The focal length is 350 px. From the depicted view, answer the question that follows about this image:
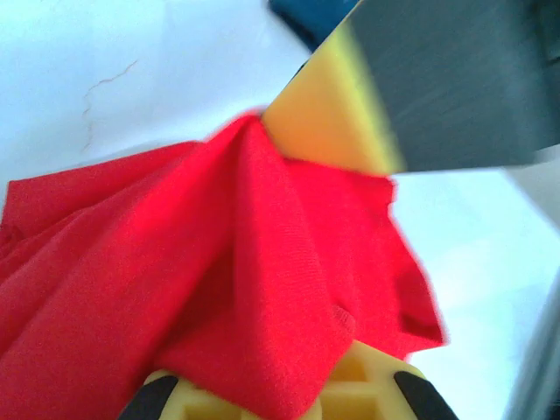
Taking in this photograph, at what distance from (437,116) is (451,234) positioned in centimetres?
38.3

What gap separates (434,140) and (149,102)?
301mm

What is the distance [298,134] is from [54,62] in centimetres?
30.7

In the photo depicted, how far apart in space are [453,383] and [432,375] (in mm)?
25

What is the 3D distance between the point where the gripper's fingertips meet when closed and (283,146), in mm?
54

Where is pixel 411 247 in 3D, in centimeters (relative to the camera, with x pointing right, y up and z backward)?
(14.3, -4.1, -37.4)

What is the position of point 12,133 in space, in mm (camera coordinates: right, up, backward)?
(-202, 57, -256)

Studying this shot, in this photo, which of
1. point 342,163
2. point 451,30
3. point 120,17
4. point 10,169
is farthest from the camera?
point 120,17

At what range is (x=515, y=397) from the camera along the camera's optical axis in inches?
13.35

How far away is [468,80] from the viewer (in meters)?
0.070

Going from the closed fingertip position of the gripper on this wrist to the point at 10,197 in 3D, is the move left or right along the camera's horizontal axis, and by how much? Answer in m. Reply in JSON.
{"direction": "left", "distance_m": 0.175}

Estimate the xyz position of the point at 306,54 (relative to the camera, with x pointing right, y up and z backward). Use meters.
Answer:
(0.035, 0.206, -0.455)

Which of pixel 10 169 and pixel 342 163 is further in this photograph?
pixel 10 169

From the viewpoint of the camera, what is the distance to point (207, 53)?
380 mm

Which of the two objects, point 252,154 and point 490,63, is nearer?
point 490,63

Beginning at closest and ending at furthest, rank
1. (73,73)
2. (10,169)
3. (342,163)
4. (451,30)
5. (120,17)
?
(451,30) < (342,163) < (10,169) < (73,73) < (120,17)

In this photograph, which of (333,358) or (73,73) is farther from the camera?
(73,73)

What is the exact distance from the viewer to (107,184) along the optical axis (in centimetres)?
23.1

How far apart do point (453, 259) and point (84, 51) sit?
43.9 centimetres

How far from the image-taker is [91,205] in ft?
0.738

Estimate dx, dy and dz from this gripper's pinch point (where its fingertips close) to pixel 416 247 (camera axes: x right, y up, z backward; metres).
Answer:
(0.148, -0.007, -0.284)

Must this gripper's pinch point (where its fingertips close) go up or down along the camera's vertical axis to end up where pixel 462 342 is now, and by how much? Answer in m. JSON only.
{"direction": "down", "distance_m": 0.099}

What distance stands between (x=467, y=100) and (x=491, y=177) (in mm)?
519

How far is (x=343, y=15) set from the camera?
0.461 metres

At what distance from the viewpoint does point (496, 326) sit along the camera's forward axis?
37.2cm

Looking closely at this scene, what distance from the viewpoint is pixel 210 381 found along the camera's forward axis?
6.4 centimetres

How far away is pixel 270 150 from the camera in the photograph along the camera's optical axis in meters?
0.100
